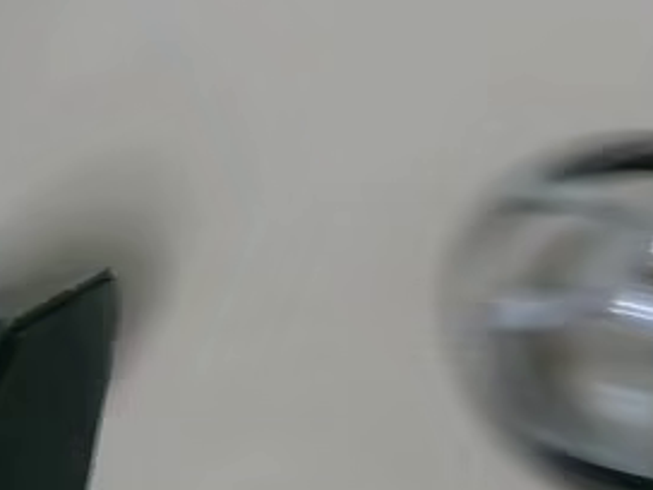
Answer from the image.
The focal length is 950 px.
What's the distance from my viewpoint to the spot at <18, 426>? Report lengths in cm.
Around 8 cm.

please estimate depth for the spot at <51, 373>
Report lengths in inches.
Around 3 in.

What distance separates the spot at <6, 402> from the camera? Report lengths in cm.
Around 7 cm.

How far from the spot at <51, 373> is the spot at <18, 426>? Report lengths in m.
Around 0.01 m.

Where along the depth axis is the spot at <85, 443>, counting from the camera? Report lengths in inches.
Around 4 in.

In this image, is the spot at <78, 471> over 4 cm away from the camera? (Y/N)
Y.

